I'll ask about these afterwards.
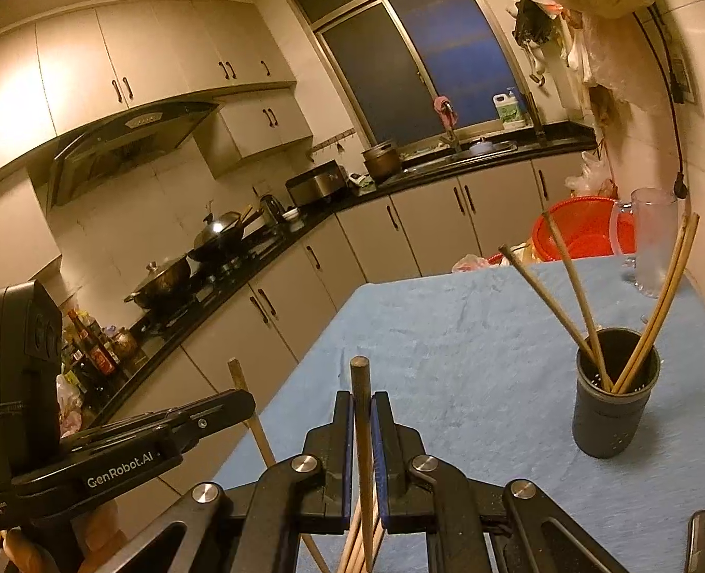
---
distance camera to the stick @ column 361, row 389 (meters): 0.115
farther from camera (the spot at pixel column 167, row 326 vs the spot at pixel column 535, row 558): spot at pixel column 167, row 326
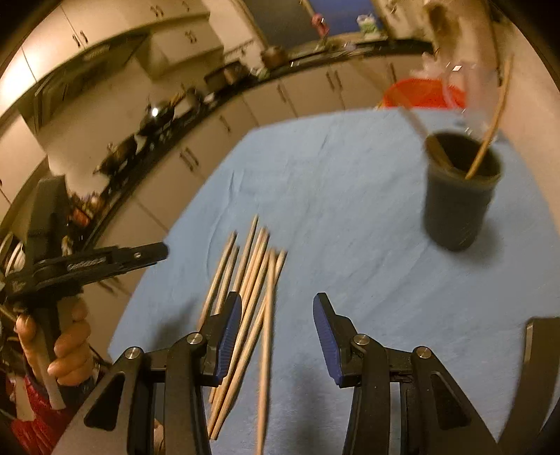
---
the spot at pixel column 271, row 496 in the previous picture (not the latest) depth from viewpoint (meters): 0.061
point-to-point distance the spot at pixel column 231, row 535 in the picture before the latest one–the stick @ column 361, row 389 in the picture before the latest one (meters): 0.072
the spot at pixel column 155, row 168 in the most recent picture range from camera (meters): 0.930
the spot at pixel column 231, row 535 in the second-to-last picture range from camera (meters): 0.055
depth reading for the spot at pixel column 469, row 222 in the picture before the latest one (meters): 1.490
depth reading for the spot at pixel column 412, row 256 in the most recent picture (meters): 0.190
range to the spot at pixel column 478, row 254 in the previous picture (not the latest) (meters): 1.565
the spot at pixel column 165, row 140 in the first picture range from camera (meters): 1.297
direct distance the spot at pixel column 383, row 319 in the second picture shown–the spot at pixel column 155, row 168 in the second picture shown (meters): 1.133
